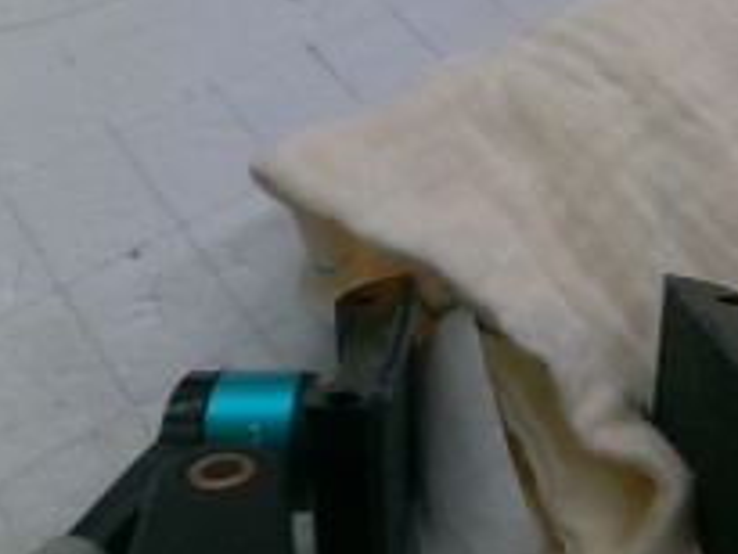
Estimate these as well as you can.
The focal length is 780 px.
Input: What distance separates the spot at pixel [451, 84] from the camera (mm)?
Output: 109 mm
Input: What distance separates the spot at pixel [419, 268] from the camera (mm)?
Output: 91 mm
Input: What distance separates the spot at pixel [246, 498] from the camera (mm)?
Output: 64 mm
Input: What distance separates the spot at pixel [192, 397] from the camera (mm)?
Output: 79 mm
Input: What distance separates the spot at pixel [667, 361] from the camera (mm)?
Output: 85 mm
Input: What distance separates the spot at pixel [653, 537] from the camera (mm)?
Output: 76 mm
